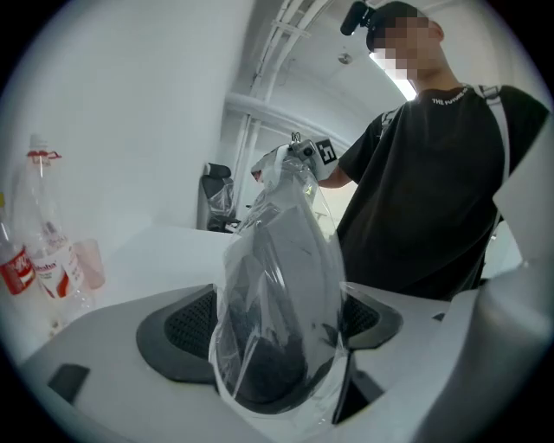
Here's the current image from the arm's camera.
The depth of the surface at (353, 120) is 1.85 m.
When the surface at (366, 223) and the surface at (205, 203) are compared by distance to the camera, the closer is the surface at (366, 223).
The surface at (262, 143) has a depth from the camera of 2.01 m.
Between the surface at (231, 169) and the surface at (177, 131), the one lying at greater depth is the surface at (231, 169).
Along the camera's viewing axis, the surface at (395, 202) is 0.15 m out.
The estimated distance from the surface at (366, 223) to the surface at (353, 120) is 2.78 m.
